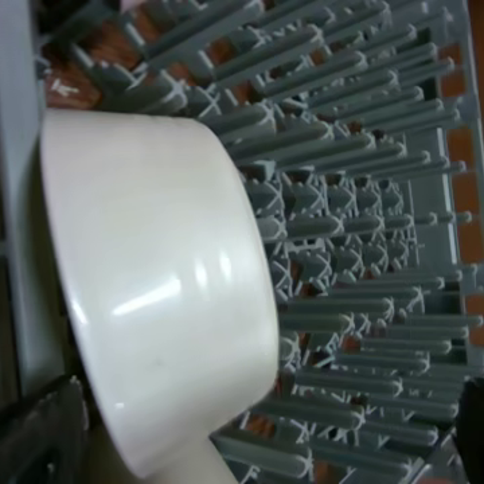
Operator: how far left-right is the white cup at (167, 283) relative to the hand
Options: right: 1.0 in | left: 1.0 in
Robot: left: 1.0 in
